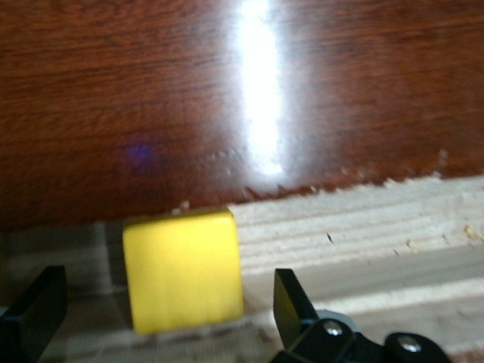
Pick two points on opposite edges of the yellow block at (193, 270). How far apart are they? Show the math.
Physical span ~ 4.8 cm
Opposite edges: (128, 279), (239, 265)
Span in pixels = sqrt((239 - 128)**2 + (279 - 265)**2) = 112 px
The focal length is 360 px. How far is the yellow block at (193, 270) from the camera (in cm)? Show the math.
Distance = focal length * physical span / span in pixels = 360 * 4.8 / 112 = 15.4 cm
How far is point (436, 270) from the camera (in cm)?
19.9
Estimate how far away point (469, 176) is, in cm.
12.1
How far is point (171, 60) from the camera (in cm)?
11.0
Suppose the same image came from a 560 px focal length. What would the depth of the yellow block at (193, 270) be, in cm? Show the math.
Distance = focal length * physical span / span in pixels = 560 * 4.8 / 112 = 24.0 cm
